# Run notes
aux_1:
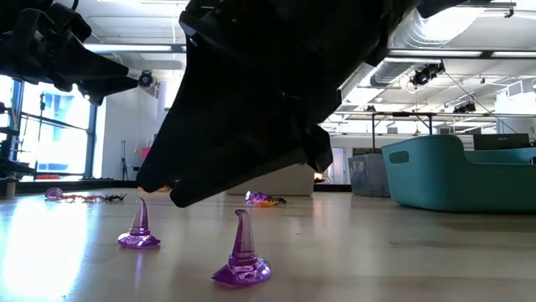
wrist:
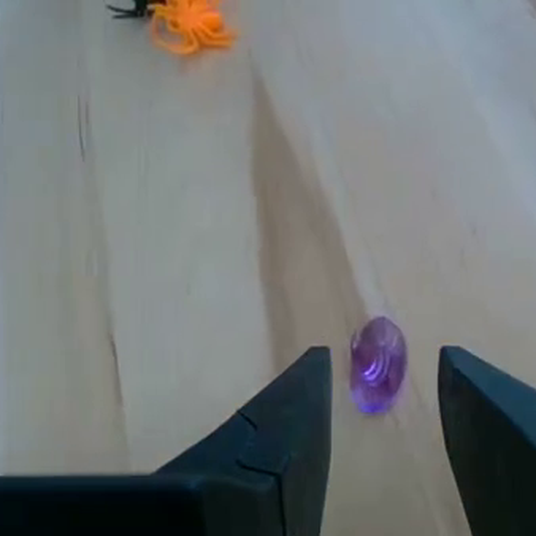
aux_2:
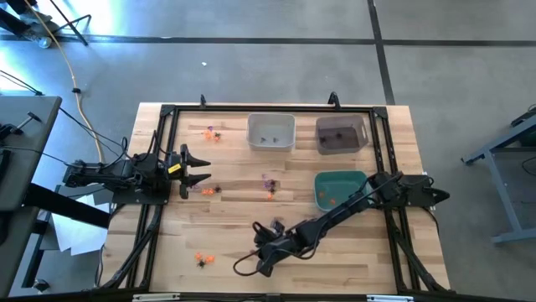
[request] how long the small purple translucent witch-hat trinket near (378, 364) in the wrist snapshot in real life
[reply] Looks like 2.5 cm.
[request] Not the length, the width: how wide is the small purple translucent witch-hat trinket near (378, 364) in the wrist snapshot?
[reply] Roughly 1.4 cm.
